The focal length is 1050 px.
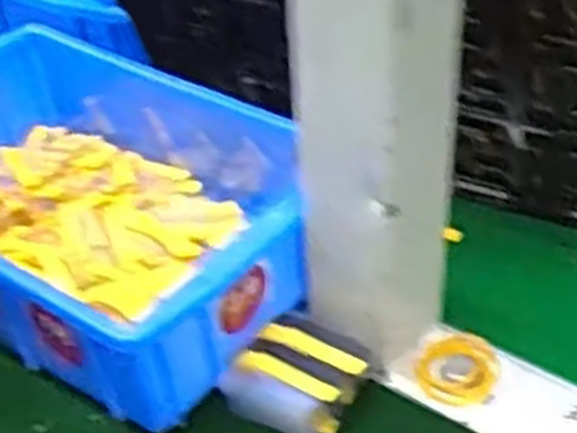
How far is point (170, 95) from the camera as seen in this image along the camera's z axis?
0.485m

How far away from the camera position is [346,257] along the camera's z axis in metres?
0.394

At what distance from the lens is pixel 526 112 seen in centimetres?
43.8

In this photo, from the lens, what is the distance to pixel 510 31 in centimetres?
41.0

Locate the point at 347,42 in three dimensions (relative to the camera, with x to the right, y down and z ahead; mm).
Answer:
(23, -66, 404)

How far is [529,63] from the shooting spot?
0.413 meters

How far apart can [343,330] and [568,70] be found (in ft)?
0.443

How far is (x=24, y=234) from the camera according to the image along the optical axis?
470mm

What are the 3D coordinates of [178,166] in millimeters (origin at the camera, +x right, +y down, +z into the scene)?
(-52, -23, 515)

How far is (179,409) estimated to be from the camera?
0.399 meters

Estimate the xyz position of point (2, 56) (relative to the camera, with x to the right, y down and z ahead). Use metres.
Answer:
(-0.134, -0.075, 0.520)

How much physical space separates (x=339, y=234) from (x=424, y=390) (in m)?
0.074

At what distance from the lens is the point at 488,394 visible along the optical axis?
0.409m

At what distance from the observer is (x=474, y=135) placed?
0.484m
